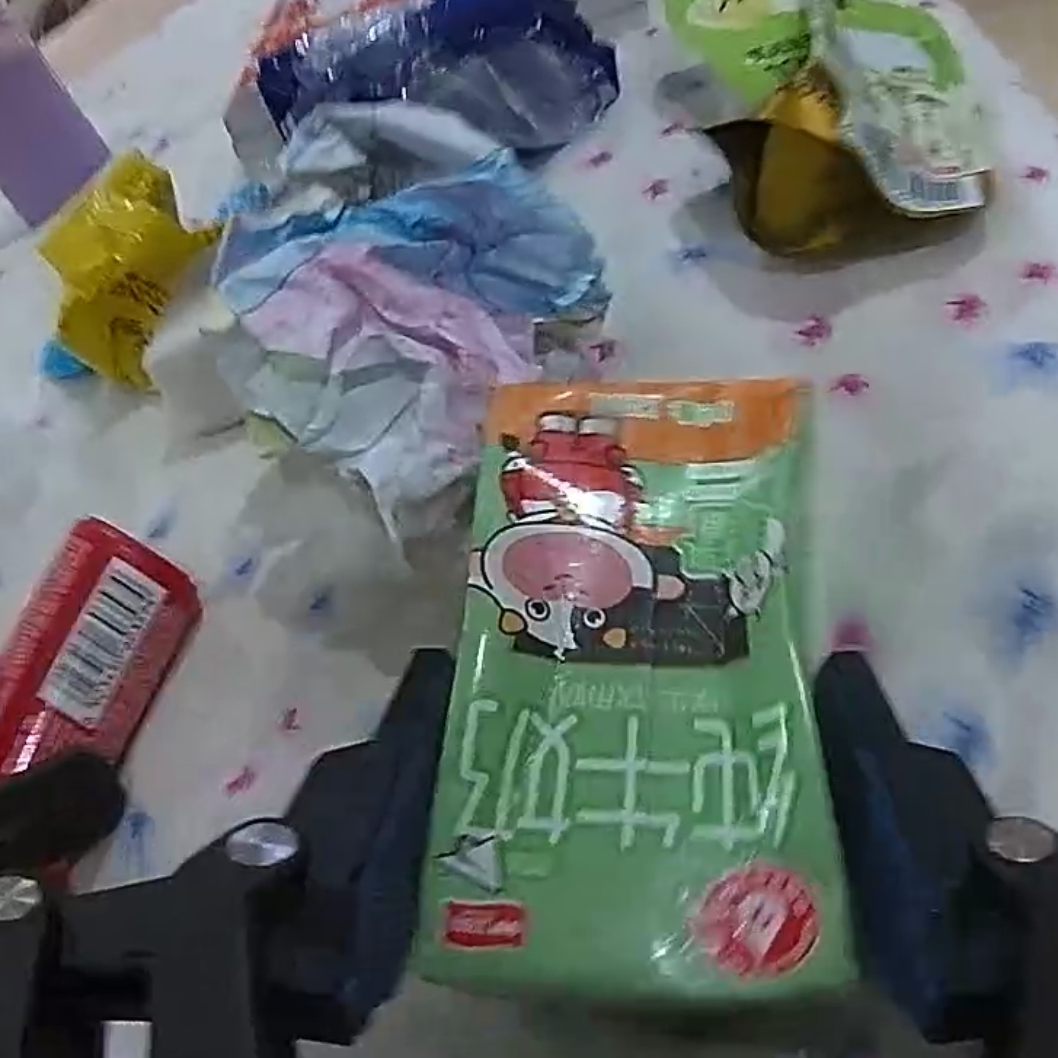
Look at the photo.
> Estimate depth: the green milk carton. Use a full sentence.
Along the camera's viewing axis, the green milk carton is 10.0 centimeters out.
> For my lab report, what is the width of the green milk carton? Use a full sentence.
The green milk carton is roughly 4.2 centimeters across.
